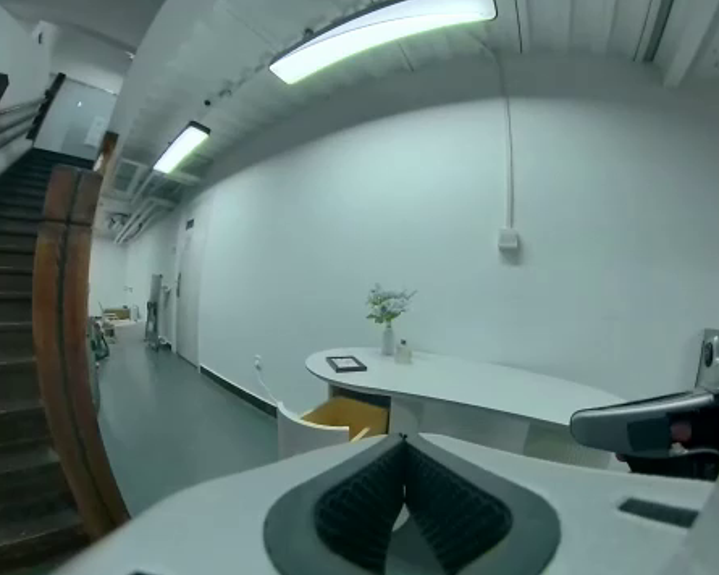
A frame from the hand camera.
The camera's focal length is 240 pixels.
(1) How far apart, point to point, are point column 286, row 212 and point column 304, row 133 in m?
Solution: 0.68
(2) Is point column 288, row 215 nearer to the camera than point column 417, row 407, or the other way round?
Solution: point column 417, row 407
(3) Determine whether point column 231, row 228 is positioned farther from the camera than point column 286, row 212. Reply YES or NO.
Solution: YES
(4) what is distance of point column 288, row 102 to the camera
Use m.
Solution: 1.83
